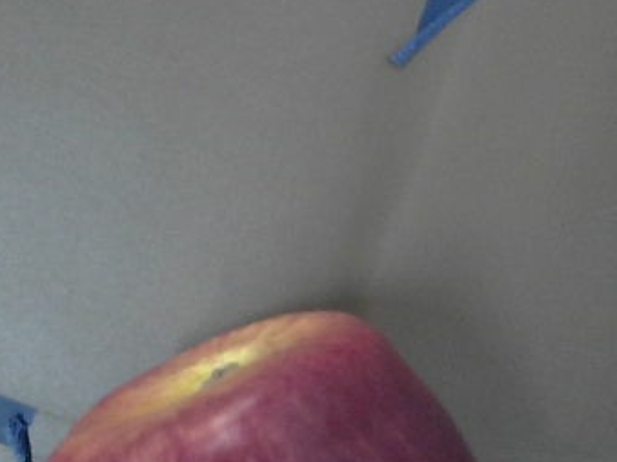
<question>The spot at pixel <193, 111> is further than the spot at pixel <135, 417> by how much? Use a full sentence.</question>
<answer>The range offset of the spot at pixel <193, 111> beyond the spot at pixel <135, 417> is 1.4 inches.</answer>
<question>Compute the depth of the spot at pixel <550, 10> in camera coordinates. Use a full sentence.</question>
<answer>The spot at pixel <550, 10> is at a depth of 7.1 inches.</answer>
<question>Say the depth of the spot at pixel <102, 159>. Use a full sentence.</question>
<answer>The distance between the camera and the spot at pixel <102, 159> comes out to 7.2 inches.</answer>
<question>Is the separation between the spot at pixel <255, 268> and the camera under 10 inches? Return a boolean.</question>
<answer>True</answer>
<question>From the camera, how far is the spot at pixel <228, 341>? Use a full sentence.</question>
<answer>The distance between the lens and the spot at pixel <228, 341> is 6.9 inches.</answer>
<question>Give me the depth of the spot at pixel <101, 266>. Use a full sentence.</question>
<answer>The z-distance from the camera to the spot at pixel <101, 266> is 7.2 inches.</answer>
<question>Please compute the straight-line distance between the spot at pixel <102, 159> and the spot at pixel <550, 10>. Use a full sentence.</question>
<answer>A string stretched from the spot at pixel <102, 159> to the spot at pixel <550, 10> would measure 3.9 inches.</answer>
